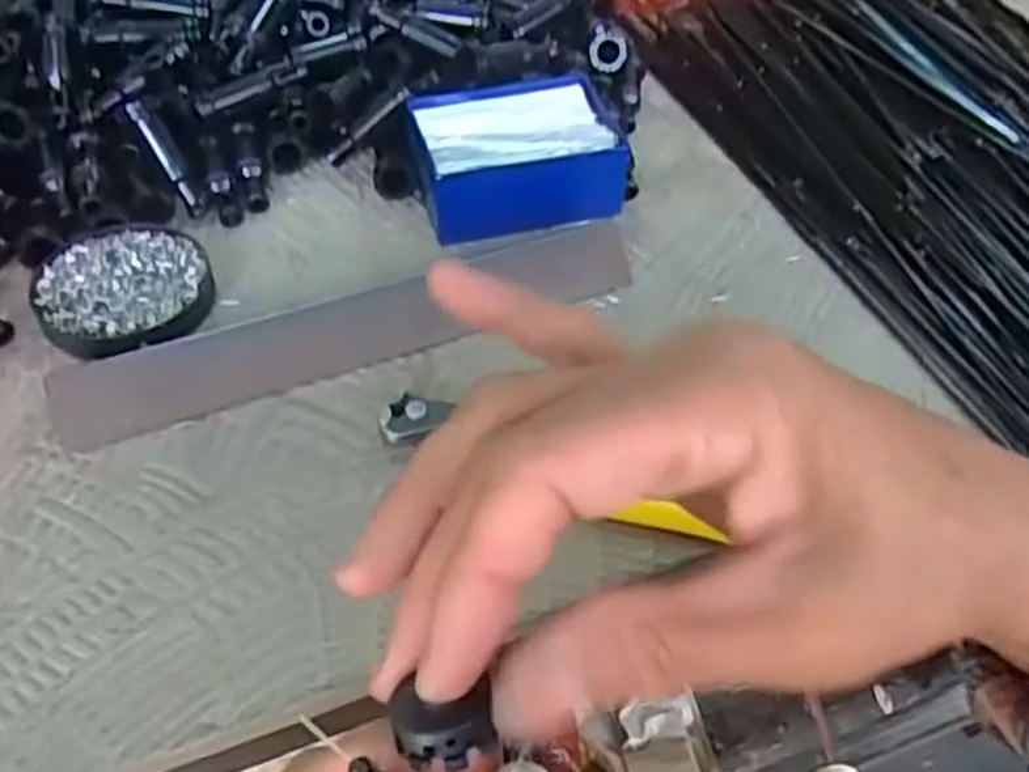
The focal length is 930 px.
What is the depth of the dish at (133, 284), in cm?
46.4
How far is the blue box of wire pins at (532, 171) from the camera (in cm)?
52.2
